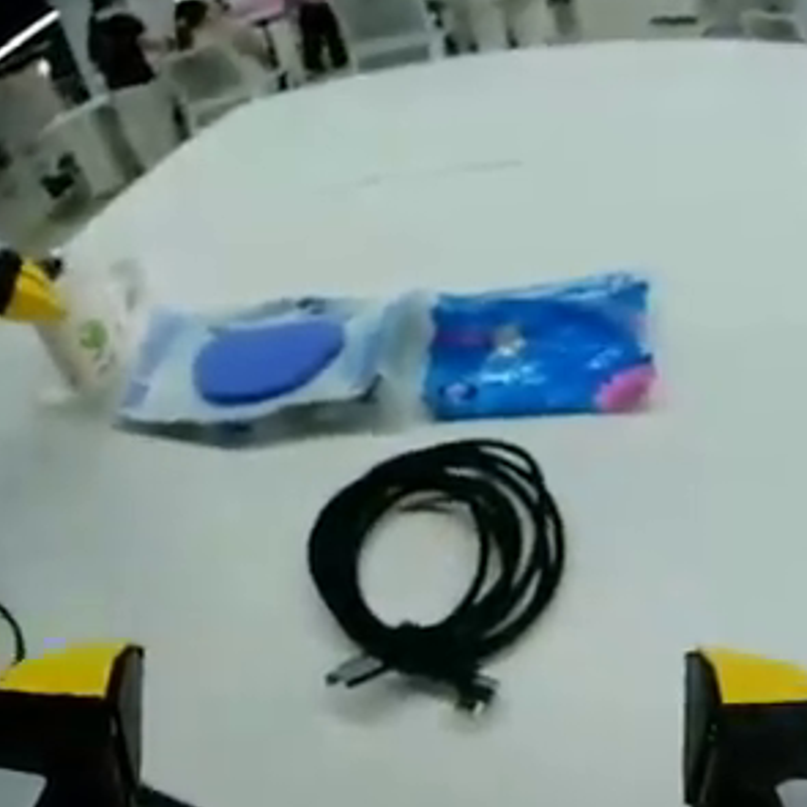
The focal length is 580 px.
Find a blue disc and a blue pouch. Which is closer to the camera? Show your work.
Blue disc: at (253, 365), depth: about 36.7 cm
Blue pouch: at (545, 351), depth: about 31.3 cm
Comparison: 31.3 < 36.7
Answer: blue pouch
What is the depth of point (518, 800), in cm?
16.1
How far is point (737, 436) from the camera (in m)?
0.248
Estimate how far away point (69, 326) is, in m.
0.364
